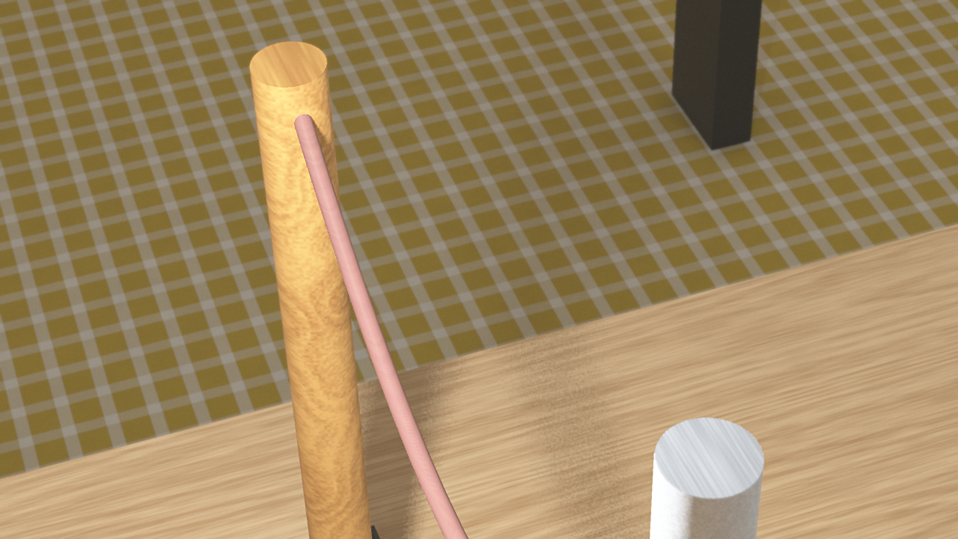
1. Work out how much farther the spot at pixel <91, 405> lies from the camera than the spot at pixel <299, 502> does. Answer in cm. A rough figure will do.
I'd say 107cm.
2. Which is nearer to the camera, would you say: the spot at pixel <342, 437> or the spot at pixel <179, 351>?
The spot at pixel <342, 437> is the nearer one.
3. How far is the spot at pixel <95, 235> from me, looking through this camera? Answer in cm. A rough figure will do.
208cm or so.
